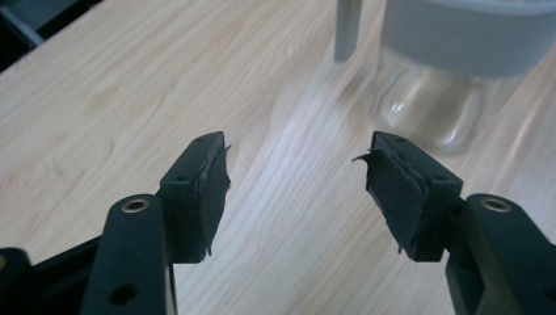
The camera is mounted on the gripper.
Behind the point at [269, 74], at a greater camera distance, sits the point at [150, 36], by 0.072m.
Of the point at [236, 208] and the point at [25, 134], the one sitting further away is the point at [25, 134].
Between the point at [289, 154] and the point at [285, 298], the object deeper in the scene is the point at [289, 154].
Judging by eye, the point at [260, 127] is 0.229m from the camera.
